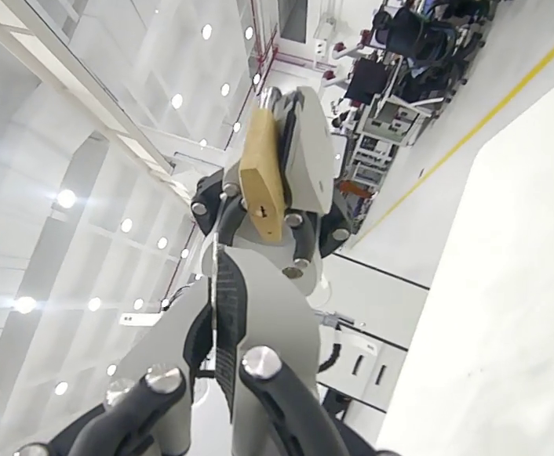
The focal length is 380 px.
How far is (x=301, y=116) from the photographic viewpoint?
216 mm

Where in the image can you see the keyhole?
[264,212]

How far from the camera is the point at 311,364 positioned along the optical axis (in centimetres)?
10.6

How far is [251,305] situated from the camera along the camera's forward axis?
0.11 meters

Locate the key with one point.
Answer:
(217,247)

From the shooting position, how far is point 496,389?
376 mm

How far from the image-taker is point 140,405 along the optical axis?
8.2 centimetres

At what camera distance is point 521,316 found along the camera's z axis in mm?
394

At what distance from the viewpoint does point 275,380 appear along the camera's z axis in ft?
0.30

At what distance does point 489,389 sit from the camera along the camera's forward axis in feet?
1.27
